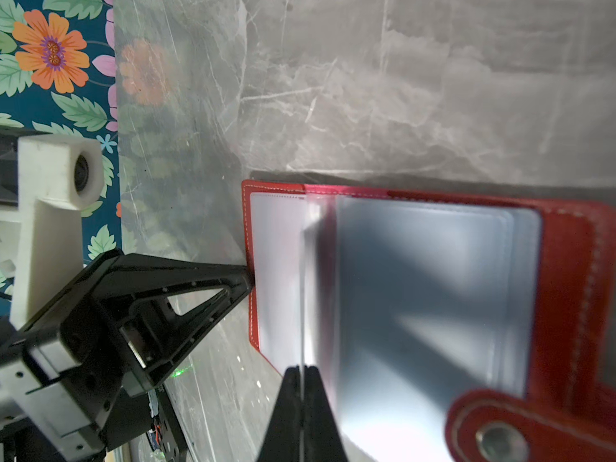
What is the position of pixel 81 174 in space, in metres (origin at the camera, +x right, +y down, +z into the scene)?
(-0.115, -0.027, 0.138)

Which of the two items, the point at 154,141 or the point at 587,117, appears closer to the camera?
the point at 587,117

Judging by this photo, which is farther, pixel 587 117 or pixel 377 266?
pixel 377 266

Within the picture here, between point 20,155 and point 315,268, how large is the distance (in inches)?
5.48

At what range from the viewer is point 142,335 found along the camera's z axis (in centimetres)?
15.9

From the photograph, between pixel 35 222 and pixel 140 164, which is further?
pixel 140 164

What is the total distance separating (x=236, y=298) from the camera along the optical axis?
17.5cm

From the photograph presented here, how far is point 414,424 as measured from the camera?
10.2 cm

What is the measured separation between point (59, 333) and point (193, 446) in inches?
10.84

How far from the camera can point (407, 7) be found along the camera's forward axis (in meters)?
0.091

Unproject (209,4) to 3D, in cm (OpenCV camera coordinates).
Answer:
(-6.8, -14.7, 18.6)

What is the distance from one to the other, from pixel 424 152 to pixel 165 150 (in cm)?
27.4

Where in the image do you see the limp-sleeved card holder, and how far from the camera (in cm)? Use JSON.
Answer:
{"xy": [575, 282], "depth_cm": 6.6}

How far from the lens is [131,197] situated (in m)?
0.424

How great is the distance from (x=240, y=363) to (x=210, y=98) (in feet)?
0.602

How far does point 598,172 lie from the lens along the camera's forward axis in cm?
6.5

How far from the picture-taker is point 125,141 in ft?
1.354

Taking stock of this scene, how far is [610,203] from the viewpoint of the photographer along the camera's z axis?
64 mm
